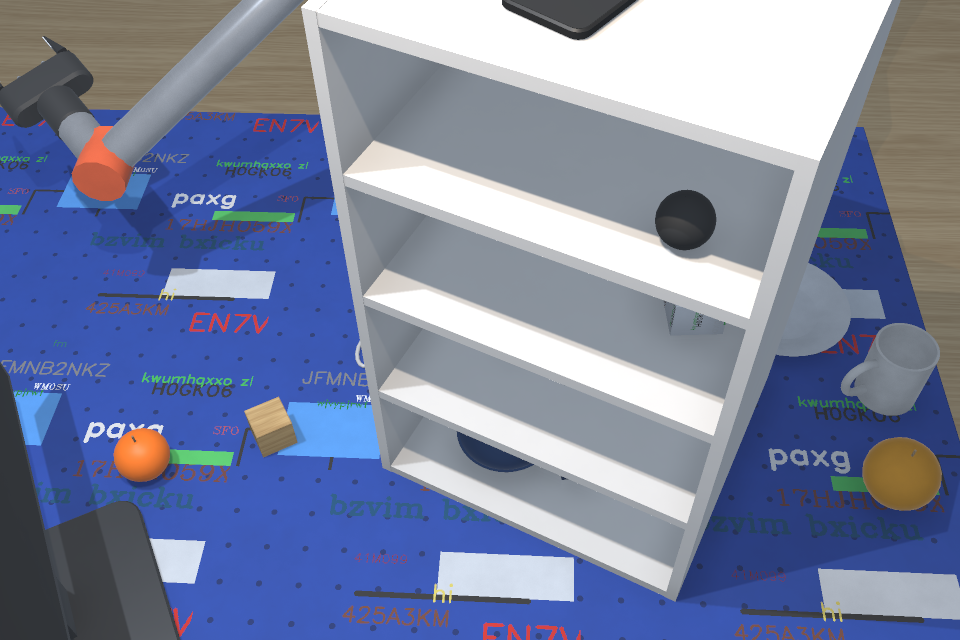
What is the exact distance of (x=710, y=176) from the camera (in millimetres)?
754

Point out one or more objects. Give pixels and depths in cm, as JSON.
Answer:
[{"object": "ball", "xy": [685, 220], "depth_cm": 67.2}]

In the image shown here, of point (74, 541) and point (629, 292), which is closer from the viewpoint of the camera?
point (629, 292)

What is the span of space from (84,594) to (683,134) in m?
0.784

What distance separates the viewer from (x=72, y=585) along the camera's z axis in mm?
1010

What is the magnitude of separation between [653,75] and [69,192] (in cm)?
107.4

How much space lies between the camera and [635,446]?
0.936m

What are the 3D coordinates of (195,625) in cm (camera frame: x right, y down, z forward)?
(-29.0, 31.1, 99.1)

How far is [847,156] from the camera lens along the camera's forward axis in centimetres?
143.5

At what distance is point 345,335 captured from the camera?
1232 mm

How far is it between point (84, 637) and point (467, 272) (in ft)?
1.753

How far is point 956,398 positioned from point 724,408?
1.556 m

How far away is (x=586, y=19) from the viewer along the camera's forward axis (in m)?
0.626

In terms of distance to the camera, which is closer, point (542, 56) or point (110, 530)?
point (542, 56)

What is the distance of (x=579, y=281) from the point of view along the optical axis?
2.888 ft

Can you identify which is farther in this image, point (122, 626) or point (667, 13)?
point (122, 626)

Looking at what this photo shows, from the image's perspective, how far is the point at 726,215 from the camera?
72.6 cm

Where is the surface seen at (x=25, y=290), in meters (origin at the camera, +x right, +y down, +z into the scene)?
(-0.603, -0.039, 1.290)
